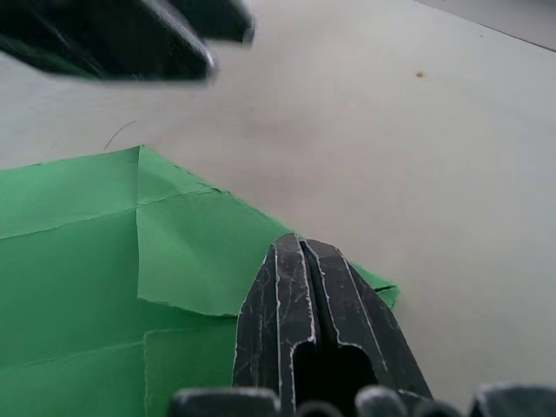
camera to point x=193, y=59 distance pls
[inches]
3.1 in

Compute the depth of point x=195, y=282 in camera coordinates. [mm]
100 mm

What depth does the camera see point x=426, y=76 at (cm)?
18.4 cm

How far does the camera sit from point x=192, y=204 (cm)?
12.3 cm

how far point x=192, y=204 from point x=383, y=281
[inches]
2.8 in

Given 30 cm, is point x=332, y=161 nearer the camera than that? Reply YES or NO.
YES

